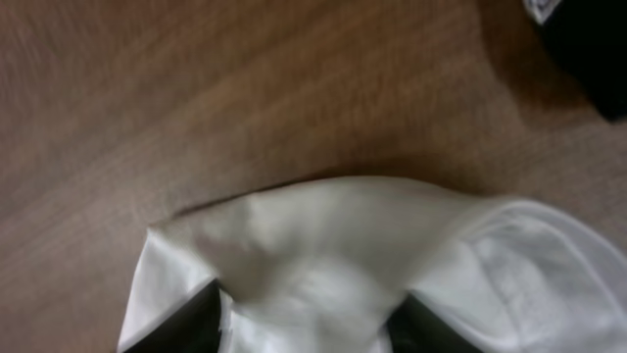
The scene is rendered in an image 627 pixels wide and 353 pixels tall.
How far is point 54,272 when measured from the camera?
124 mm

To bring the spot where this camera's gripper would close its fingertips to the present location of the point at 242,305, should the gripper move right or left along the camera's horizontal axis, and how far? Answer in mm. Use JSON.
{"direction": "left", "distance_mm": 23}

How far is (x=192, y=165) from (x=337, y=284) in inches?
2.42

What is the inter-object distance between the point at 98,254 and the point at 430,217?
0.392 feet

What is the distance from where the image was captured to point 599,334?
0.087m

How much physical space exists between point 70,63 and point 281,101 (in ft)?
0.256

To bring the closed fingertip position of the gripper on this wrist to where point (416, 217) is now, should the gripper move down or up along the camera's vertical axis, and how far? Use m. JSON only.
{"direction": "up", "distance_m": 0.023}

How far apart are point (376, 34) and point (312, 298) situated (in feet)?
0.271

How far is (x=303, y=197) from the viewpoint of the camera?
9.9 cm

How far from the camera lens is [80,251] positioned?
4.75 inches

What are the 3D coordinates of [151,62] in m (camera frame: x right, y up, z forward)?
(-0.053, 0.037, 0.104)

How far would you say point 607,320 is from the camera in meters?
0.086

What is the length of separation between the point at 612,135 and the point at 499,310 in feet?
0.183

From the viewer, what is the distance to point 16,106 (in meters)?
0.117

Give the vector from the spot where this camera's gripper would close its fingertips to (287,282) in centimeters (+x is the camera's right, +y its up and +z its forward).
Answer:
(-0.7, 0.0, 0.8)

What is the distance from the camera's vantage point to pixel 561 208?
8.7cm

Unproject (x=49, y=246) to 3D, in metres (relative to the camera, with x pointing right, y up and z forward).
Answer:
(-0.102, -0.028, 0.123)

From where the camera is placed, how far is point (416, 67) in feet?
0.294

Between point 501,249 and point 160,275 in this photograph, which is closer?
point 501,249

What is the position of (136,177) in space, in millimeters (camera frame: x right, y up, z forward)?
(-61, -1, 111)

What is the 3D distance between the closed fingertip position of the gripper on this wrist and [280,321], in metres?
0.020

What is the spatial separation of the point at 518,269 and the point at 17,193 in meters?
0.177

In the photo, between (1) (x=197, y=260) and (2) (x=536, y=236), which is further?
(1) (x=197, y=260)

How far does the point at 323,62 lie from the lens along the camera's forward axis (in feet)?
0.309

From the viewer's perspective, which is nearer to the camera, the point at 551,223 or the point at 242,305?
the point at 551,223
